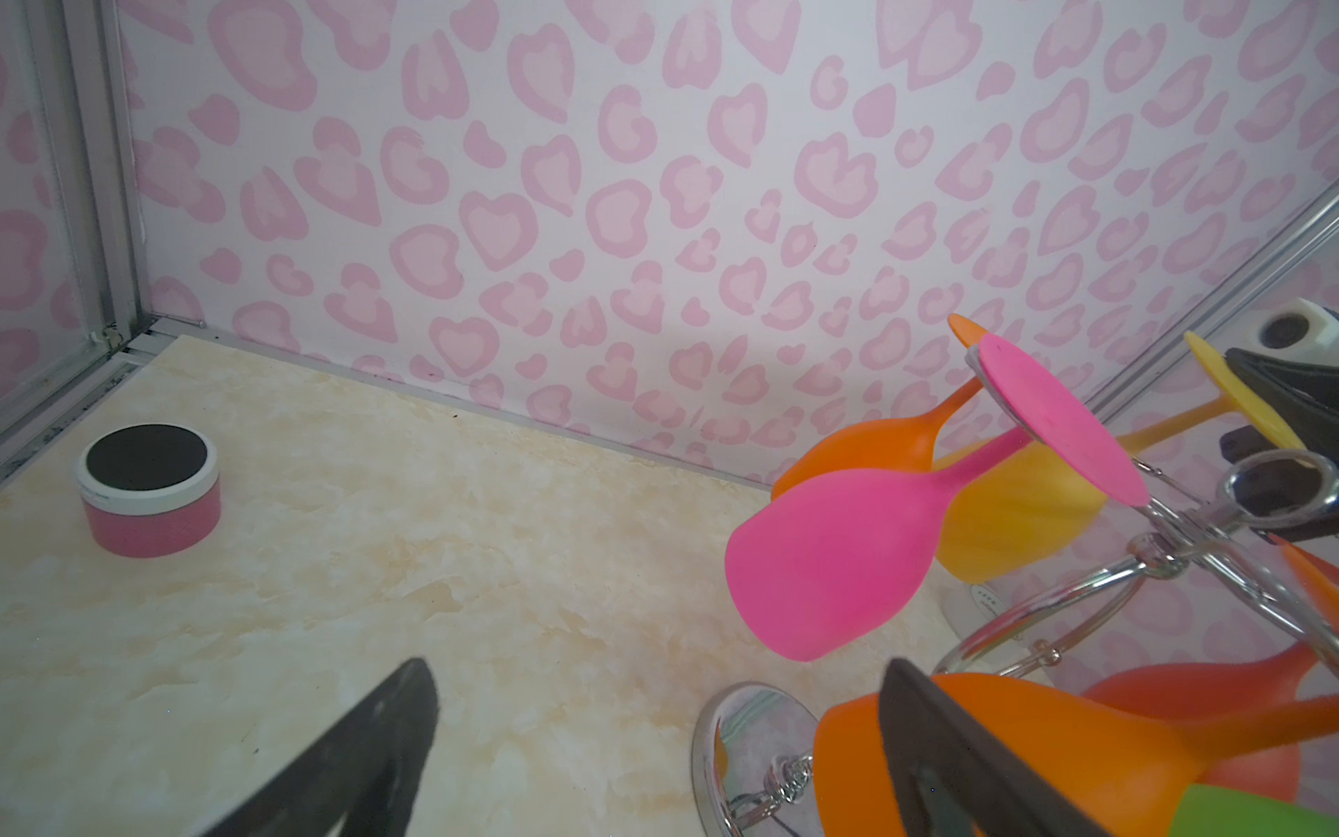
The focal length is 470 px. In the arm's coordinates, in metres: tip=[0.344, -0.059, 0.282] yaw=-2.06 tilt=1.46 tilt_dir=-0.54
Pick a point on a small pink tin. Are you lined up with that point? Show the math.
Small pink tin: pixel (146, 475)
Spot straight below the gripper: below the picture
Offset right in the picture ≈ -0.234 m
Offset up in the picture ≈ 0.174 m
Picture right, in the arm's axes = (cos(yaw), sin(yaw)) = (cos(-2.06), sin(-2.06)) = (-0.470, -0.883)
Picture up, in the arm's axes = (-sin(yaw), cos(yaw)) = (0.883, -0.470)
Move = offset right × picture right + offset up × picture up = -0.234 × (-0.470, -0.883) + 0.174 × (0.883, -0.470) = (0.264, 0.125) m
New position = tip + move = (0.344, -0.059) + (0.264, 0.125) = (0.608, 0.066) m
Distance to move = √(0.264² + 0.125²) = 0.292 m
Lined up (within 0.02 m)? 0.292 ≥ 0.02, so no
